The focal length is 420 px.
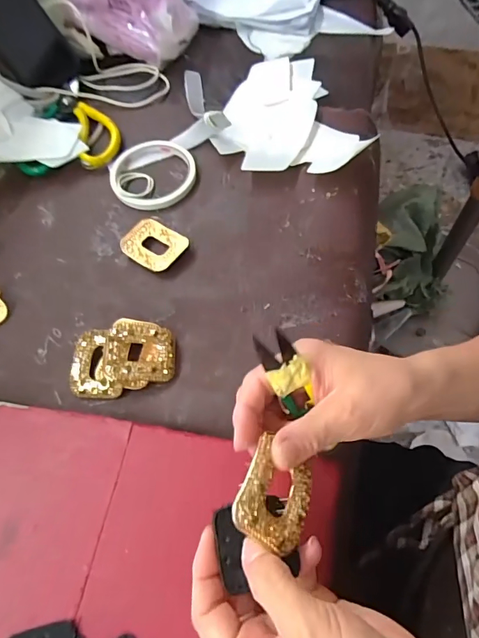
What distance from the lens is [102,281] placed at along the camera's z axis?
40.1 centimetres

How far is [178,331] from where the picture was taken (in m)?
0.371

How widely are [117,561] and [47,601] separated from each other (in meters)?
0.047

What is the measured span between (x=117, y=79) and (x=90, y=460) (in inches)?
19.24

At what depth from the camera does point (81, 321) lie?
385 mm

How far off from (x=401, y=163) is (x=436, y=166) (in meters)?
0.113

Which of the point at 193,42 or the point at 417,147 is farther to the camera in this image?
the point at 417,147

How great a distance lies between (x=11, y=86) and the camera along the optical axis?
0.488 meters

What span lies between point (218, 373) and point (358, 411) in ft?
0.469

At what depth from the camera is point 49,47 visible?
1.688ft

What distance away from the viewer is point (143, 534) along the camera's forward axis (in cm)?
28.5

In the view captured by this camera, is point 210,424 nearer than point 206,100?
Yes

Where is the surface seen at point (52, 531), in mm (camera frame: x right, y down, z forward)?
(-126, 144, 290)

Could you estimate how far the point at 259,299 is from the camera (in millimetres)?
375

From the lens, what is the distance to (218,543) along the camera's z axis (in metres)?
0.231

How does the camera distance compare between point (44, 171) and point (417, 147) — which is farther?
point (417, 147)

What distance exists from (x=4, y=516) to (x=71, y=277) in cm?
20.7

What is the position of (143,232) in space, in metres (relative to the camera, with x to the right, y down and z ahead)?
(-0.094, -0.086, 0.417)

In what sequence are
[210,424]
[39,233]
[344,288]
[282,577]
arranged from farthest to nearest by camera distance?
[39,233], [344,288], [210,424], [282,577]

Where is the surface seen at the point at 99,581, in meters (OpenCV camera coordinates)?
(-0.089, 0.168, 0.273)

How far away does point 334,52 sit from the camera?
0.541m

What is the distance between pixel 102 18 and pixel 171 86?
4.80 inches

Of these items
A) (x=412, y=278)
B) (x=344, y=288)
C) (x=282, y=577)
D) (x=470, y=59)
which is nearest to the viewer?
(x=282, y=577)
